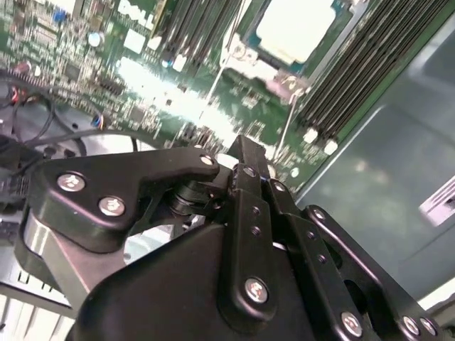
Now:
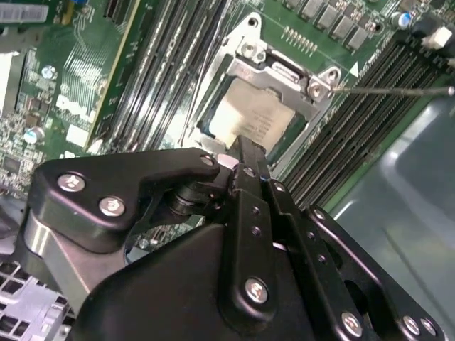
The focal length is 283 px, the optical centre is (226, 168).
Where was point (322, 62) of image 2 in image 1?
out of view
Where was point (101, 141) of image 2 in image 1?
[160, 38]
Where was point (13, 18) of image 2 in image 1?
out of view
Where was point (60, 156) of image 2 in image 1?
[117, 63]
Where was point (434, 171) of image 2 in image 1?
out of view
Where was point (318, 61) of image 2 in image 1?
out of view
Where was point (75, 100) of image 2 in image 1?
[136, 3]
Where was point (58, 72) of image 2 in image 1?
out of view
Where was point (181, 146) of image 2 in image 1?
[229, 51]
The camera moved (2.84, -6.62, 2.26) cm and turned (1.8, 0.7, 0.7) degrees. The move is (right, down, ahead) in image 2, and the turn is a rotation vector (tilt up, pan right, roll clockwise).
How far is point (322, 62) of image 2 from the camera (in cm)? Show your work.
Same point in image 1: out of view, so can't triangulate
Depth ≈ 16.5 cm
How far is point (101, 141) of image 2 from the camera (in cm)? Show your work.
Same point in image 1: (160, 38)
Lens distortion: small
Without the rotation = (160, 38) rotated by (-1.8, -0.7, -0.7) degrees = (156, 49)
Disparity in y = 49 − 141 = -92 px
Pixels from centre = 49 − 168 = -119 px
Depth = (focal length × move down − pixels from centre × move ahead) / disparity = (283 × (-6.62) − (-119) × 2.26) / (-92) = (-1873.46 − (-268.94)) / (-92) = -1604.52 / (-92) = 17.4 cm
